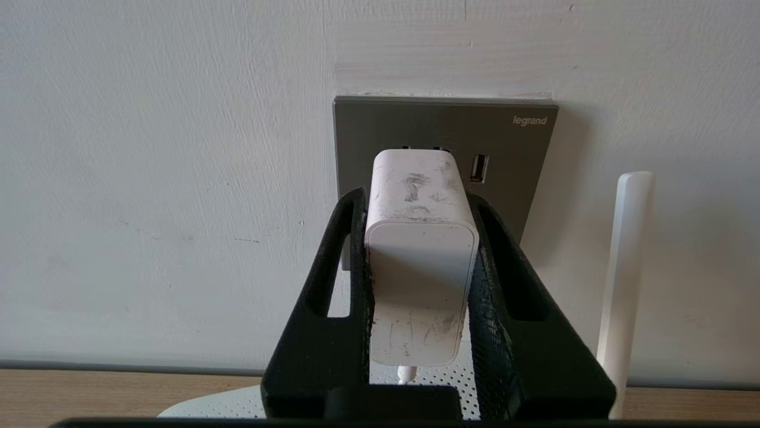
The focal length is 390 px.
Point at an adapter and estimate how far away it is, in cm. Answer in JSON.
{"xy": [420, 261], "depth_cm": 10.2}
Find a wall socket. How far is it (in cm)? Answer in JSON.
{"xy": [511, 154], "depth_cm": 16.1}
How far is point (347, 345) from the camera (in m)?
0.073
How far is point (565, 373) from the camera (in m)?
0.066
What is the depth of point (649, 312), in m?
0.223
